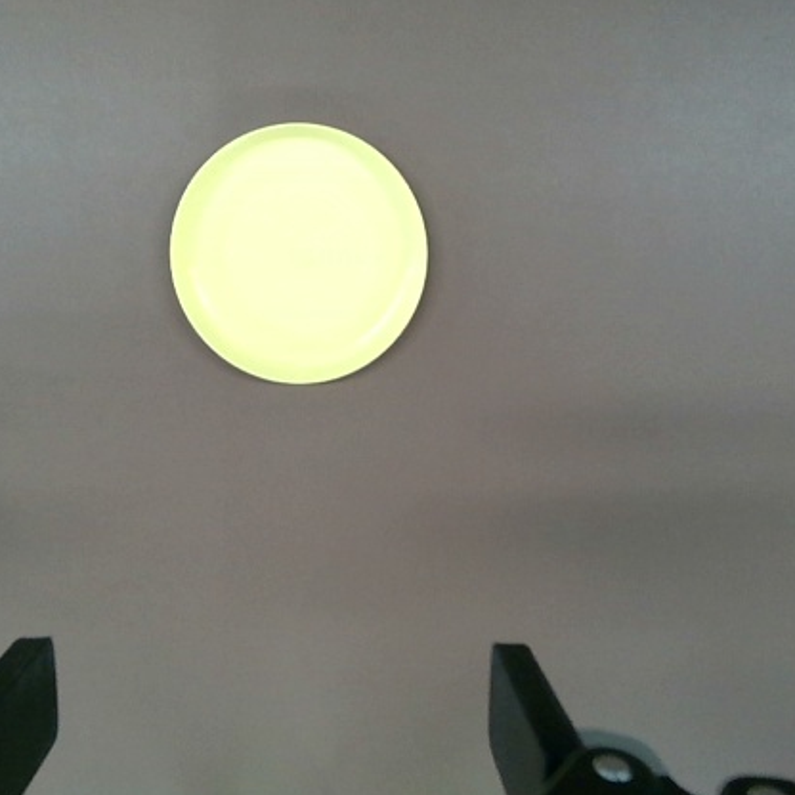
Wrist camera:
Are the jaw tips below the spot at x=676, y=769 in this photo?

no

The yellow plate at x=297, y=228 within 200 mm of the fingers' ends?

no

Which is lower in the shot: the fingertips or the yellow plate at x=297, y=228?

the fingertips

